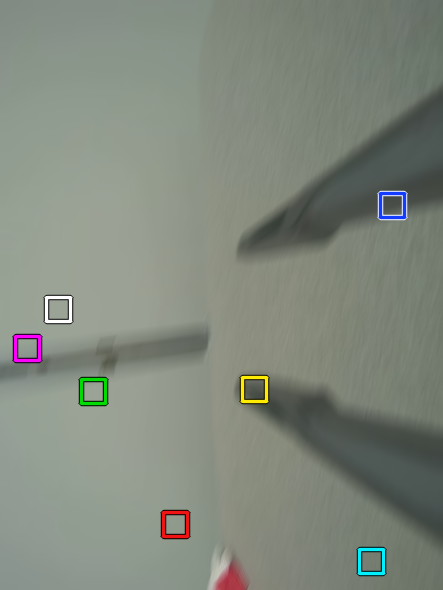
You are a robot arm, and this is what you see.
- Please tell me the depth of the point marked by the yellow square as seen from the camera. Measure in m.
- 0.095 metres
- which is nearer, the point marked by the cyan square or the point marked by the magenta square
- The point marked by the cyan square
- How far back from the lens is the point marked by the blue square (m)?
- 0.068 metres
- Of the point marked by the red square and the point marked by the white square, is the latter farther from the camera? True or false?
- False
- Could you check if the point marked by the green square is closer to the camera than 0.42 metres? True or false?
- False
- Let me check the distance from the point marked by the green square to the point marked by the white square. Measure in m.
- 0.194 metres
